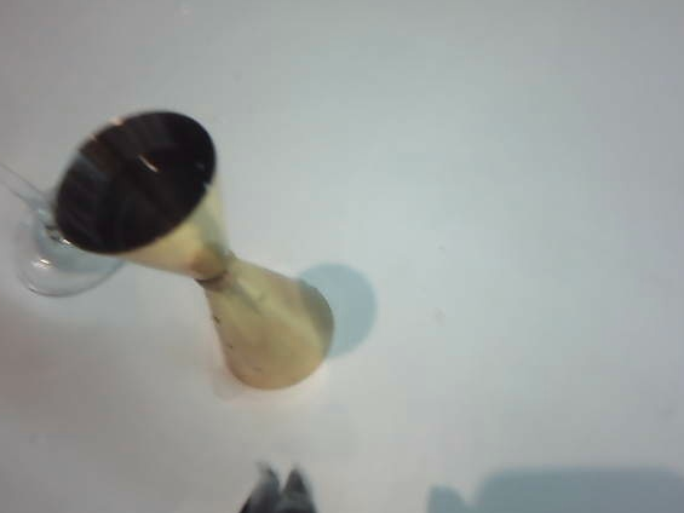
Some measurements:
Between the spot at pixel [107, 208] and the spot at pixel [469, 44], the one that comes first in depth is the spot at pixel [107, 208].
Between the spot at pixel [340, 3] and the spot at pixel [426, 195], the one that comes first in depth is the spot at pixel [426, 195].
Between the spot at pixel [331, 305] and the spot at pixel [156, 165], the one that comes first in depth is the spot at pixel [156, 165].
Judging by eye, the spot at pixel [263, 213] is 27.5 cm from the camera.
